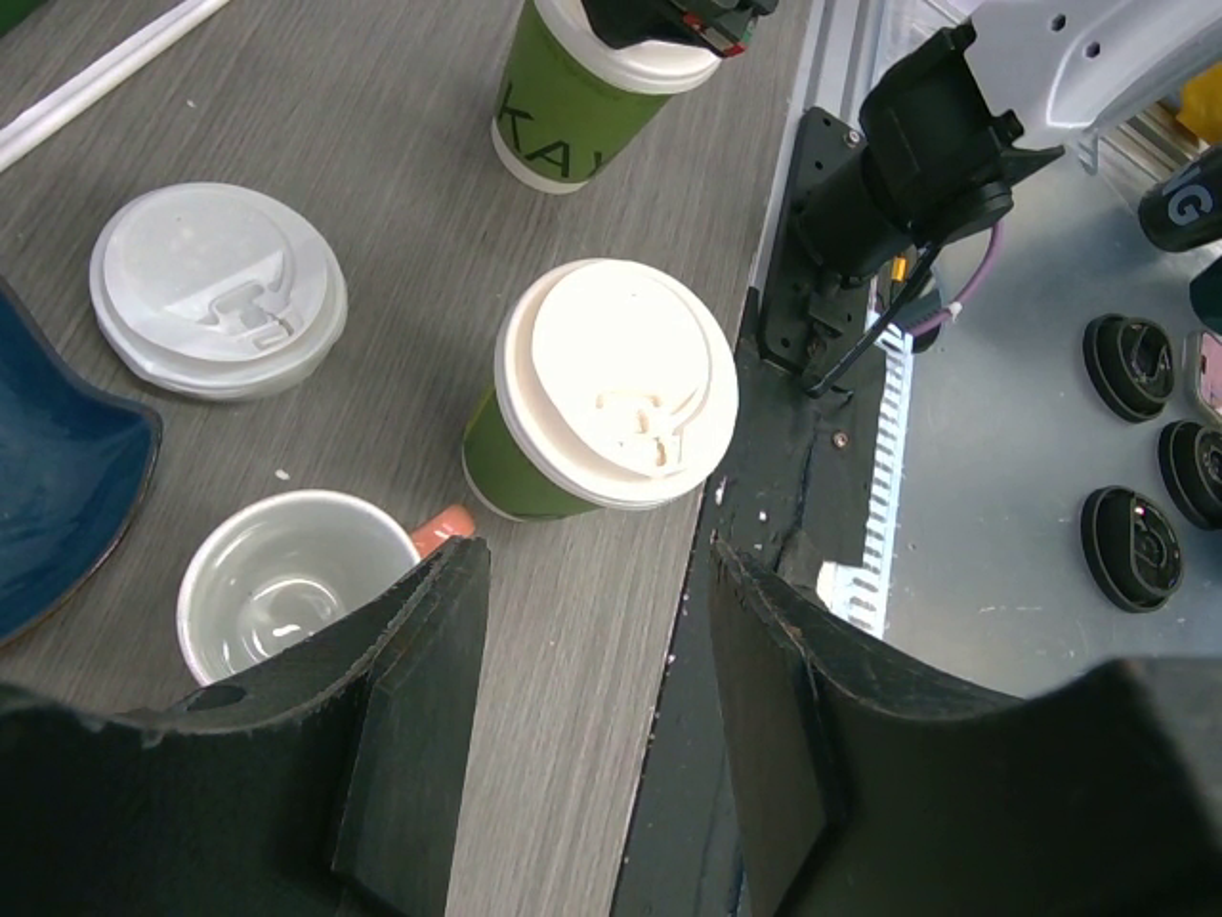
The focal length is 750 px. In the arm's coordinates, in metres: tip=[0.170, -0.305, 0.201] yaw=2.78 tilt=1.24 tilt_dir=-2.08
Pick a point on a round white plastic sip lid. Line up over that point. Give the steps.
Round white plastic sip lid: pixel (218, 291)
Where the gripper would land: (419, 639)
Error right in the picture ≈ -0.092 m
Error up in the picture ≈ 0.124 m
Picture right, in the arm's axes = (cos(yaw), sin(yaw)) = (cos(2.78), sin(2.78)) = (-0.935, 0.354)
Picture up, in the arm's axes = (-sin(yaw), cos(yaw)) = (-0.354, -0.935)
Move = error right * picture right + error up * picture up = -0.092 * (-0.935, 0.354) + 0.124 * (-0.354, -0.935) = (0.042, -0.149) m
New position = tip + move = (0.170, -0.305) + (0.042, -0.149) = (0.212, -0.454) m
Distance to move = sqrt(0.042^2 + (-0.149)^2) = 0.155 m
Already lined up (within 0.02 m)? 0.155 >= 0.02, so no
